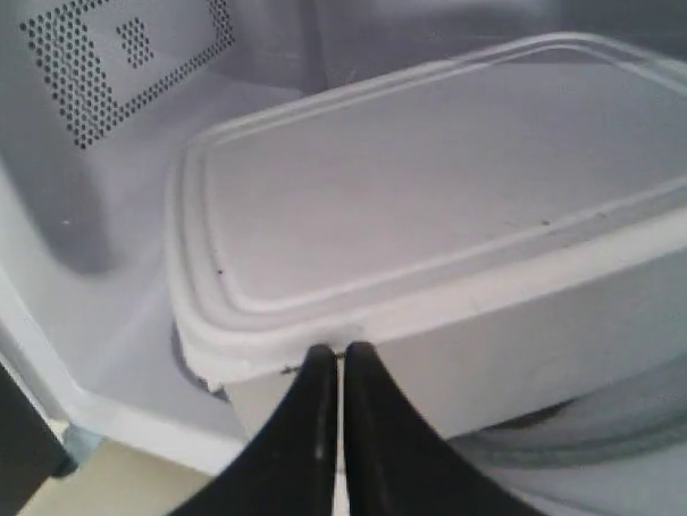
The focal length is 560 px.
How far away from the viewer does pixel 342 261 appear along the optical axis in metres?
0.146

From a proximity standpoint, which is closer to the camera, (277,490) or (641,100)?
(277,490)

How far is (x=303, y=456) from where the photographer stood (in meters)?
0.076

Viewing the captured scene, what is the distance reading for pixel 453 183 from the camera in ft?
0.556

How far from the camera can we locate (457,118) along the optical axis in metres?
0.204

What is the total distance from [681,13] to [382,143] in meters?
0.231

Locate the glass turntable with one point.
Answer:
(613, 430)

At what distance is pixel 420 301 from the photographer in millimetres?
131

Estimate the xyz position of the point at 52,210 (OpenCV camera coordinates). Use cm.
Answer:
(-10.7, -1.7, 20.7)

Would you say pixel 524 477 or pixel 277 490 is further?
pixel 524 477

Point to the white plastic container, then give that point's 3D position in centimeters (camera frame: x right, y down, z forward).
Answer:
[432,179], at (2.7, -2.5, 17.3)

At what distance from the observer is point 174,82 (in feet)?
0.954

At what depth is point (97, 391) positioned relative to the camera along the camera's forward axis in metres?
0.219

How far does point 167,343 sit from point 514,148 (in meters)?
0.154

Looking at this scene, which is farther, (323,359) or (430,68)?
(430,68)

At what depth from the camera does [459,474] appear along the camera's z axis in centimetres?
7.2

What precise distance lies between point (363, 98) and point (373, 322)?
129mm

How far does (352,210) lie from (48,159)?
0.401 feet

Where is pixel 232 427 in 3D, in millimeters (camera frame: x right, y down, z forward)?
(-38, 58, 195)
